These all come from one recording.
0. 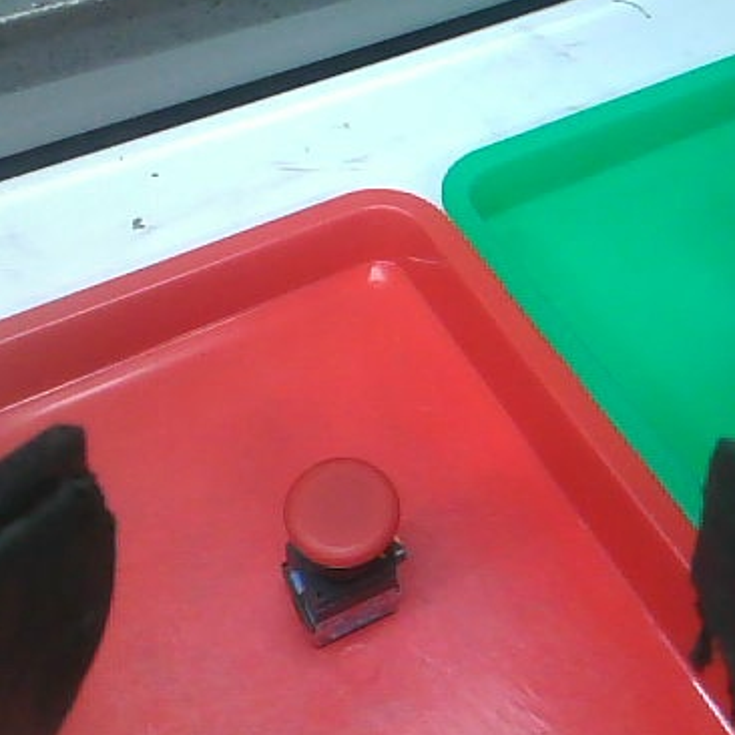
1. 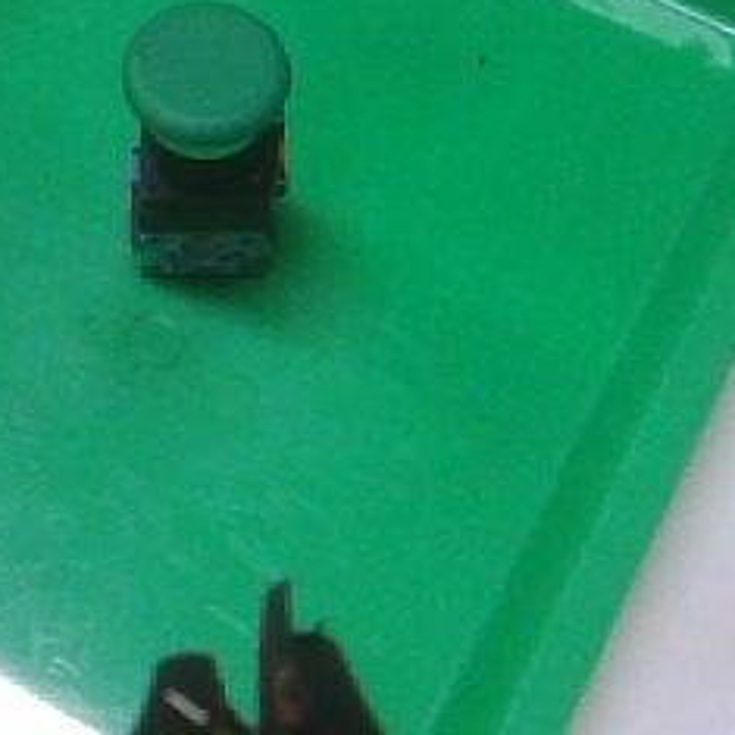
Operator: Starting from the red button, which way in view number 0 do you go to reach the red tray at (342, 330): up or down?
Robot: up
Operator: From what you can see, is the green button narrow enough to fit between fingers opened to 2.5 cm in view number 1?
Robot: no
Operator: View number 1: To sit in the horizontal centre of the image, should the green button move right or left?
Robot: right
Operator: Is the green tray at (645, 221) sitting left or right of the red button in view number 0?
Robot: right
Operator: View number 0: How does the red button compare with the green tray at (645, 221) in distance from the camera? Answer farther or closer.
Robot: closer
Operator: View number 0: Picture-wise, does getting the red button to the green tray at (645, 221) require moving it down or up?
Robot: up
